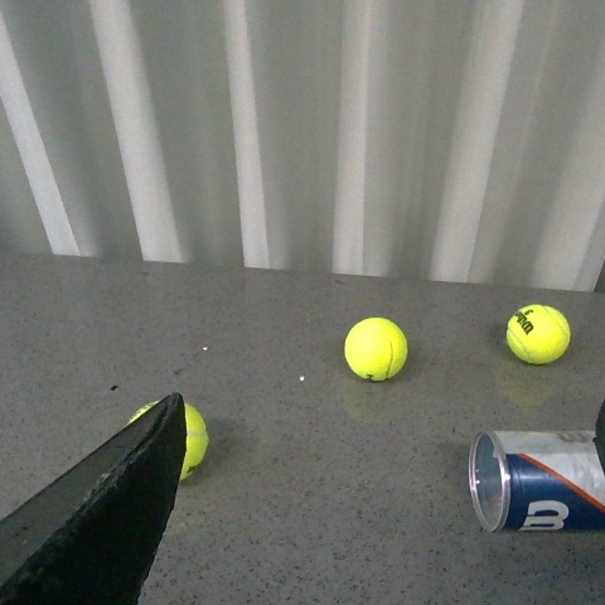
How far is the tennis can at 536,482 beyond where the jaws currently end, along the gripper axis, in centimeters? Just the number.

14.4

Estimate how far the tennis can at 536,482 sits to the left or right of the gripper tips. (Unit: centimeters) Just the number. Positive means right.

+11.6

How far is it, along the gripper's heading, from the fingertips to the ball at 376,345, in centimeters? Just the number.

35.9

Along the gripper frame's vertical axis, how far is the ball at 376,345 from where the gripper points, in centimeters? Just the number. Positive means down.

+22.6

